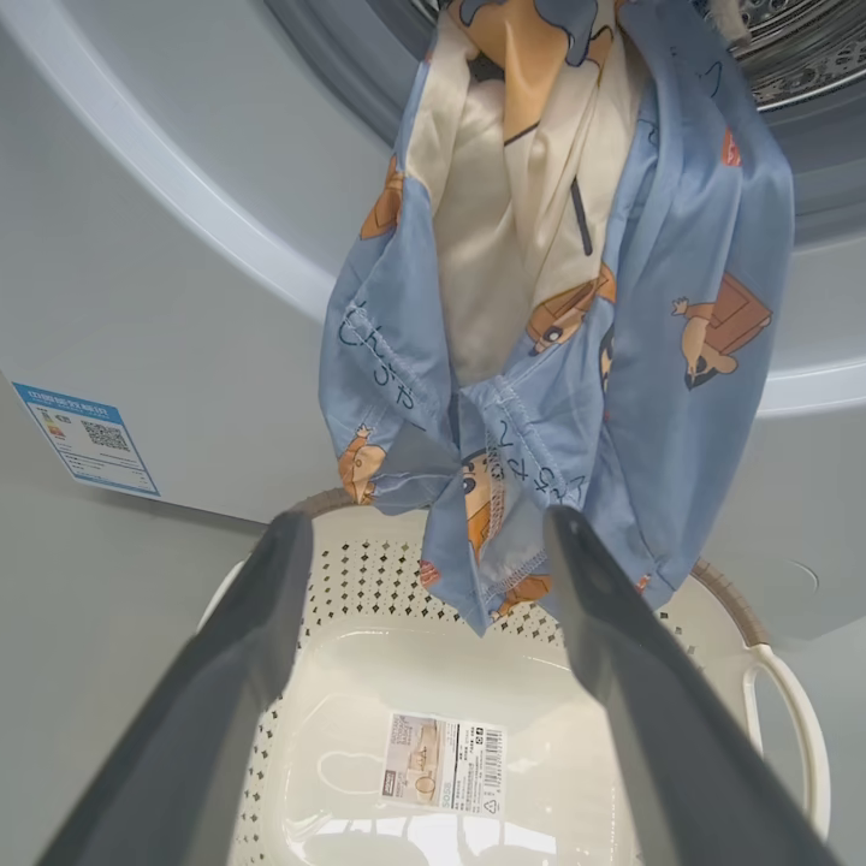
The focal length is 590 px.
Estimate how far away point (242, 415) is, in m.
0.33
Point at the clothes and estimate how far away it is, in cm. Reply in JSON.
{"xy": [671, 361], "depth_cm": 22.4}
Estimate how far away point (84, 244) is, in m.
0.26
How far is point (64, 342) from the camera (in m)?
0.32
